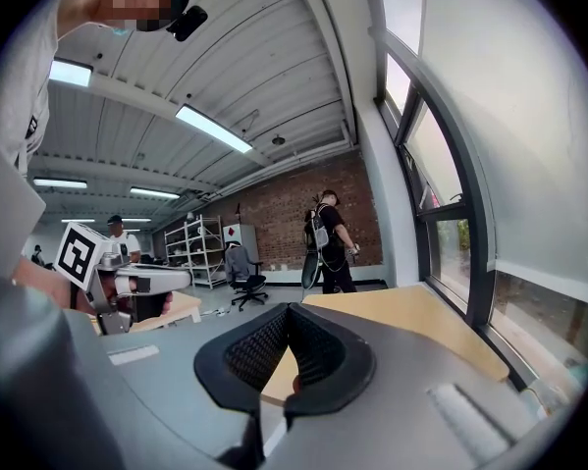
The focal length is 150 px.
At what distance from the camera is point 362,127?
5.123ft

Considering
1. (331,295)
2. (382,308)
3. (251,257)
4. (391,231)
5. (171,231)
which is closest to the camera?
(382,308)

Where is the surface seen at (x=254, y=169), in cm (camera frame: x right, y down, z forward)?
(-99.2, -167.9, 347.7)

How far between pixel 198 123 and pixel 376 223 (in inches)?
122.48

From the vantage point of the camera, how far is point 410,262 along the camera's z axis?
1.35 meters

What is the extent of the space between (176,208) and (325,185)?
4679 mm

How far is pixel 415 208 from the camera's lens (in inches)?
49.90

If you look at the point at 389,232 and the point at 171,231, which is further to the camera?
the point at 171,231

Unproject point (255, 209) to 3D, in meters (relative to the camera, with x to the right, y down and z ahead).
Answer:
(-0.948, -0.634, 3.540)

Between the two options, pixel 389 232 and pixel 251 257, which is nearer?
pixel 389 232

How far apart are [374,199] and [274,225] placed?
7.068ft

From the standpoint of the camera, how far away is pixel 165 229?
4937mm

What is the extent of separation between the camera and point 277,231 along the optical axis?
3.33 meters

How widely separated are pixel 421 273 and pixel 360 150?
2.38 meters

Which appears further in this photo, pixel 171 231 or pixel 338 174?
pixel 171 231

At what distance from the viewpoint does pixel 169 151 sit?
1.97 metres

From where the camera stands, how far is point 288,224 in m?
3.22

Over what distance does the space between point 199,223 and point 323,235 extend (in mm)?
3622

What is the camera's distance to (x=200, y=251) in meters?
3.64

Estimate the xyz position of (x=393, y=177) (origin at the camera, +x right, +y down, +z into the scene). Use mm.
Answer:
(1079, -620, 1372)

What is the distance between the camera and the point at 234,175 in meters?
3.57

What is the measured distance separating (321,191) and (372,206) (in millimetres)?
1022

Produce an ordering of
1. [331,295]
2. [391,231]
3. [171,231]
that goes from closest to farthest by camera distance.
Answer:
1. [331,295]
2. [391,231]
3. [171,231]
